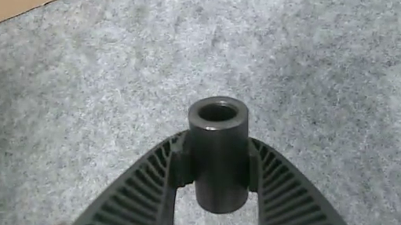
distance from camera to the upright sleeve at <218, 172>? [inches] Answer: about 4.7 inches
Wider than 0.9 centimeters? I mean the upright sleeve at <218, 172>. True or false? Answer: true
